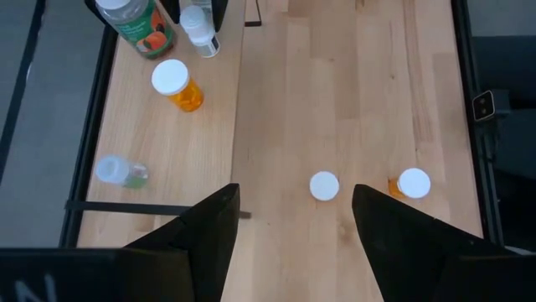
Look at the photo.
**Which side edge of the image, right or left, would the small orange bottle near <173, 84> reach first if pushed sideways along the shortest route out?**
Left

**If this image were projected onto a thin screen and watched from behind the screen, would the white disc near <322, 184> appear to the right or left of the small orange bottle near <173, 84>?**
Left

